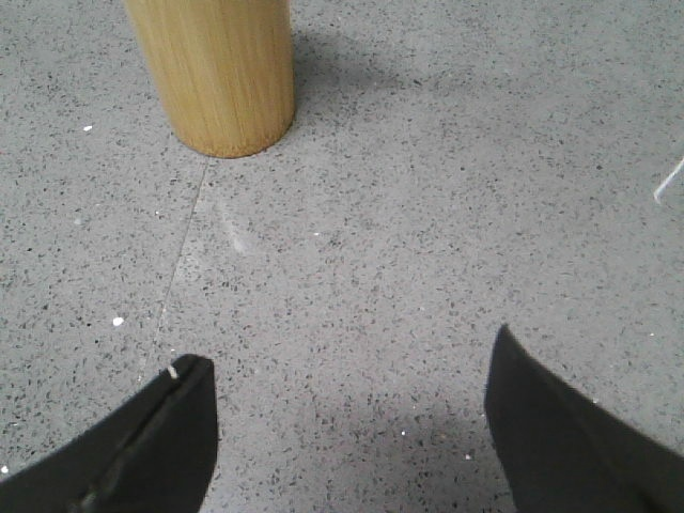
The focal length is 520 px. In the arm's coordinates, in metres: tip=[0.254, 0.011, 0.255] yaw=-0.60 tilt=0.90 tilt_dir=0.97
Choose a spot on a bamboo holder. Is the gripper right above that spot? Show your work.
Bamboo holder: pixel (217, 53)
Where the gripper would land: (353, 477)
Gap right in the picture ≈ -0.060 m
Gap up in the picture ≈ 0.177 m
Picture right, in the arm's axes = (cos(yaw), sin(yaw)) = (cos(-0.60), sin(-0.60)) = (0.825, -0.565)
Picture up, in the arm's axes = (-sin(yaw), cos(yaw)) = (0.565, 0.825)
Move = gap right * picture right + gap up * picture up = -0.060 * (0.825, -0.565) + 0.177 * (0.565, 0.825) = (0.051, 0.180) m
New position = tip + move = (0.254, 0.011) + (0.051, 0.180) = (0.305, 0.191) m
Distance to move = sqrt(0.051^2 + 0.180^2) = 0.187 m
Lined up (within 0.02 m)? 0.187 >= 0.02, so no
